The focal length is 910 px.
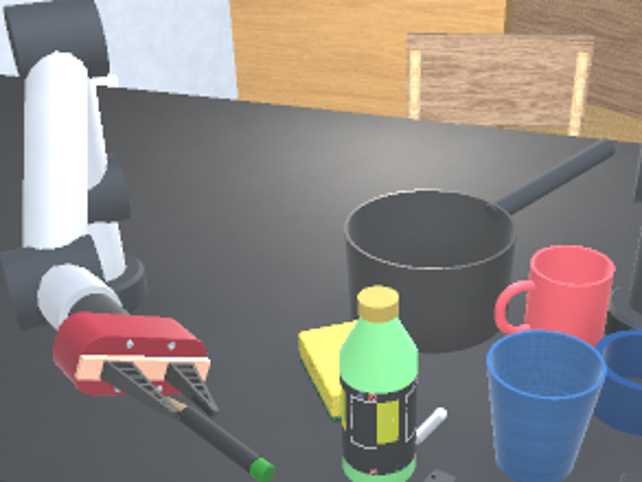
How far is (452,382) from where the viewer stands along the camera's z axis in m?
0.83

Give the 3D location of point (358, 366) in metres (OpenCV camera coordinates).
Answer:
(0.027, 0.092, 0.664)

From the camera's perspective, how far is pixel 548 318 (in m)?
0.84

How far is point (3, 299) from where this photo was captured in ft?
3.26

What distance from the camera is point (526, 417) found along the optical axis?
66.7 cm

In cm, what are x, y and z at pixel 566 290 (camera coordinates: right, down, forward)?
(22.2, 4.4, 81.6)

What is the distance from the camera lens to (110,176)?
0.91 m

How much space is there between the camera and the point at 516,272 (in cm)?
100.4

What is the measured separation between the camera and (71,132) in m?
0.79

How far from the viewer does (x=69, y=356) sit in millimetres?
634

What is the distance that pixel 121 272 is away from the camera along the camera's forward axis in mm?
961
